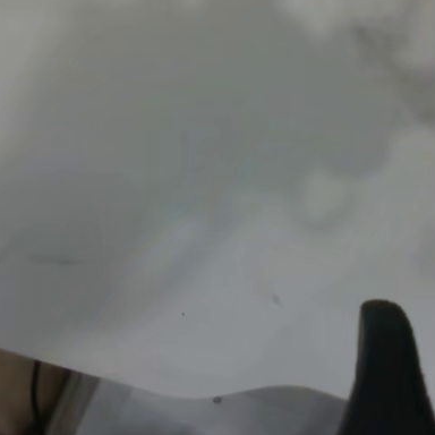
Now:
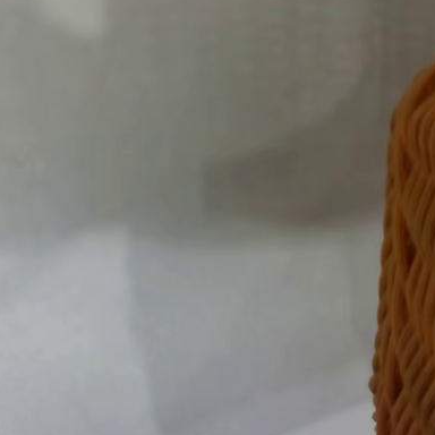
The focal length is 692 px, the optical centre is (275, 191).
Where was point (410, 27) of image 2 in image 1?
out of view
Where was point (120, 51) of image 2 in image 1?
out of view
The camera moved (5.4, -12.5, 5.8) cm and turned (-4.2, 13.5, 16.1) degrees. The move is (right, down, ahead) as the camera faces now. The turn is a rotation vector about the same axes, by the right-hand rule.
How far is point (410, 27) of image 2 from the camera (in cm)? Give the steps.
In image 1: out of view, so can't triangulate
Estimated depth: about 23.2 cm
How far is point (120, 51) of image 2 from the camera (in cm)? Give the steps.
In image 1: out of view, so can't triangulate
Estimated depth: about 18.6 cm
